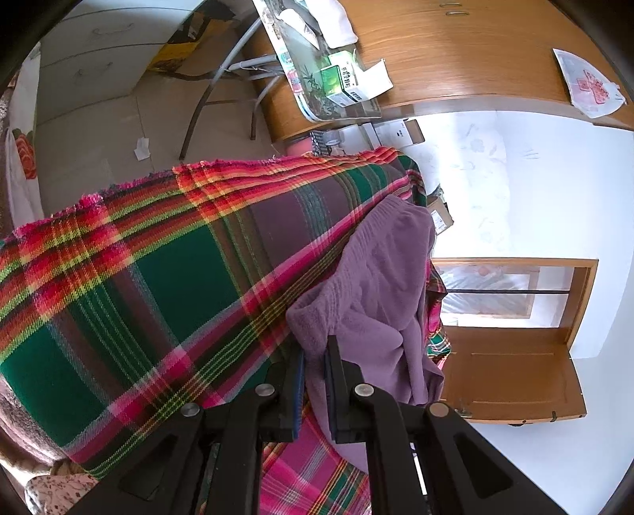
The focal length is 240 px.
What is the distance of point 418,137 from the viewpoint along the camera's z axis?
120.5cm

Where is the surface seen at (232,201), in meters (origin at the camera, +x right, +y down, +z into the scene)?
(-0.041, -0.039, 0.114)

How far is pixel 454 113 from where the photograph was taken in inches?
40.74

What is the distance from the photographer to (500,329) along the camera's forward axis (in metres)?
1.86

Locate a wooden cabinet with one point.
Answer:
[455, 52]

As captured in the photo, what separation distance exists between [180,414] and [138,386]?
25 millimetres

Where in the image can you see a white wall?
[514, 178]

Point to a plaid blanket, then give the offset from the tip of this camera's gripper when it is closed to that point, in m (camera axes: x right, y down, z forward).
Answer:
[139,285], offset (-0.065, -0.032, -0.057)

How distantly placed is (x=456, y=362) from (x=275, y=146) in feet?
6.78

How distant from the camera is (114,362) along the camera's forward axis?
0.06 metres

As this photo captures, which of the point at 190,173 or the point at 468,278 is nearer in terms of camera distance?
the point at 190,173

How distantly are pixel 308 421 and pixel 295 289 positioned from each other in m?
0.10

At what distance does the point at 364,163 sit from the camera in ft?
0.95

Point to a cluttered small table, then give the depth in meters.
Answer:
(317, 71), 0.408 meters

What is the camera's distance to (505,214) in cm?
119.5

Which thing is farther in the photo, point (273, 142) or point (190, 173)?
point (273, 142)

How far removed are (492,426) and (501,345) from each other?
2.477 ft

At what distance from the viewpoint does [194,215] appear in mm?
96

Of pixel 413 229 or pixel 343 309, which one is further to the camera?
pixel 413 229

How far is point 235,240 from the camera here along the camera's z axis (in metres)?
0.11

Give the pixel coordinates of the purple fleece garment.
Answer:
(376, 285)

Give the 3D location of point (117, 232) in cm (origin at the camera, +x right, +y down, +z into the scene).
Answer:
(-7.3, -1.7, 6.8)
